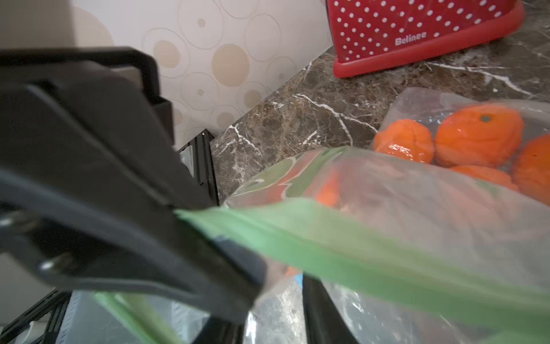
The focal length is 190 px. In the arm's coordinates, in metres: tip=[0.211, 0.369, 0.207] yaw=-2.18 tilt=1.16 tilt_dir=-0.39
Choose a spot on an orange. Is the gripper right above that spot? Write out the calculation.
Orange: pixel (478, 136)
Spot straight below the gripper: (275, 280)
Gap right in the image ≈ 0.173 m
Gap up in the image ≈ 0.131 m
Image right, in the arm's axes = (cos(yaw), sin(yaw)) = (cos(-2.18), sin(-2.18)) = (-0.572, -0.820)
Image up, in the arm's axes = (-sin(yaw), cos(yaw)) = (0.820, -0.572)
Move = gap right · image right + gap up · image up = 0.173 · (-0.572, -0.820) + 0.131 · (0.820, -0.572) = (0.008, -0.217) m
Target = tip + move = (0.211, 0.369) + (0.008, -0.217) = (0.219, 0.152) m
Length of the move = √(0.008² + (-0.217)²) = 0.217 m
Lined up (within 0.02 m)? 0.217 ≥ 0.02, so no
